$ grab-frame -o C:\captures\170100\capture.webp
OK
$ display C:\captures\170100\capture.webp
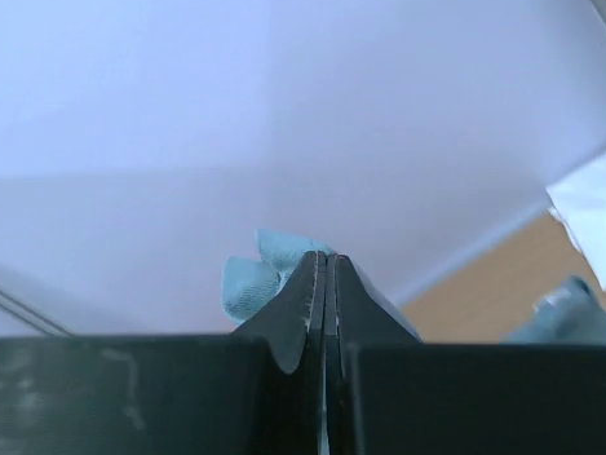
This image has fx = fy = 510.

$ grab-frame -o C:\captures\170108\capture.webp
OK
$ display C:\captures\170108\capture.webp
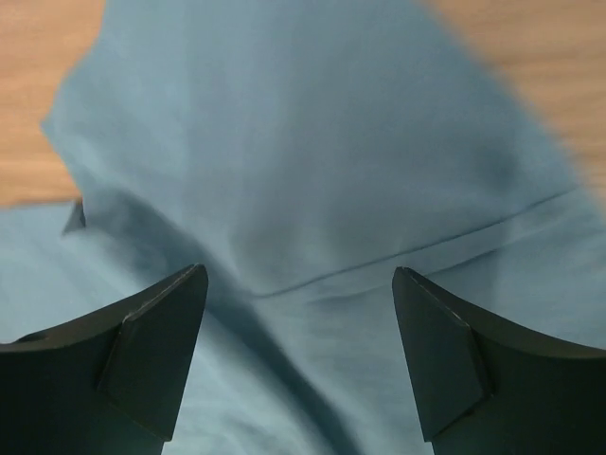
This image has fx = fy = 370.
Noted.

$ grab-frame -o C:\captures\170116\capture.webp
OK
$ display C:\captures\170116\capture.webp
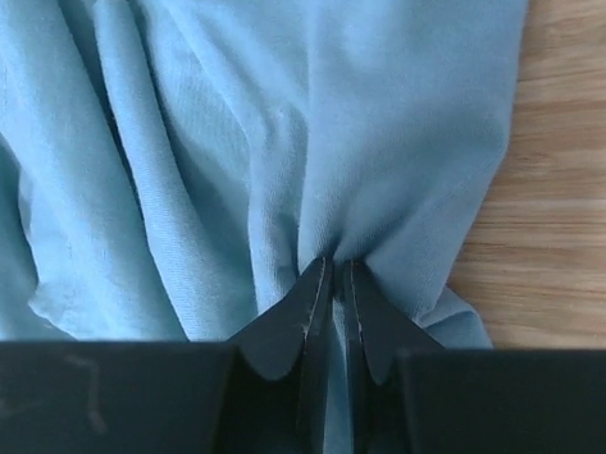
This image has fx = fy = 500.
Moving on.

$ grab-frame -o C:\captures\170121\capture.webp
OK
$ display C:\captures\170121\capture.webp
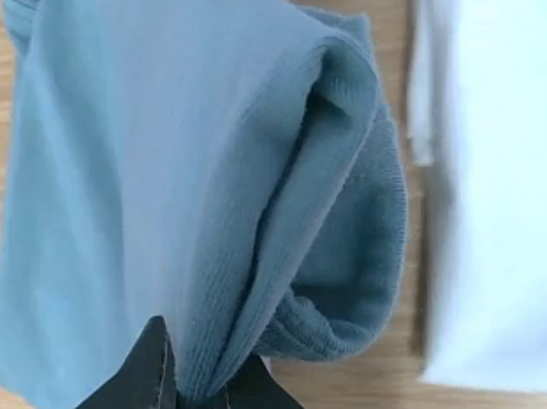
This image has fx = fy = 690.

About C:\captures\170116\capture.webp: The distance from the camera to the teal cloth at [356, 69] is 116 millimetres.
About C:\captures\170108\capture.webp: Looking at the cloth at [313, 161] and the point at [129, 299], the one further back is the cloth at [313, 161].
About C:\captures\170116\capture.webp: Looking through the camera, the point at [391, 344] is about 82 millimetres away.
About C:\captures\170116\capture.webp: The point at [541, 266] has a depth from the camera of 117 millimetres.
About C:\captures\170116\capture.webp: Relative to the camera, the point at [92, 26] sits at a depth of 166 millimetres.
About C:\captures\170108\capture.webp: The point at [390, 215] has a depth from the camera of 151 millimetres.
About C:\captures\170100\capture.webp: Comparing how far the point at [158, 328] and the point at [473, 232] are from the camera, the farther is the point at [158, 328].
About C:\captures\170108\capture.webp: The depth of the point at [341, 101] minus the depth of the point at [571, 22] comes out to 33 millimetres.
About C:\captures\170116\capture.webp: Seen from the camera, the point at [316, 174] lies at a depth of 123 millimetres.
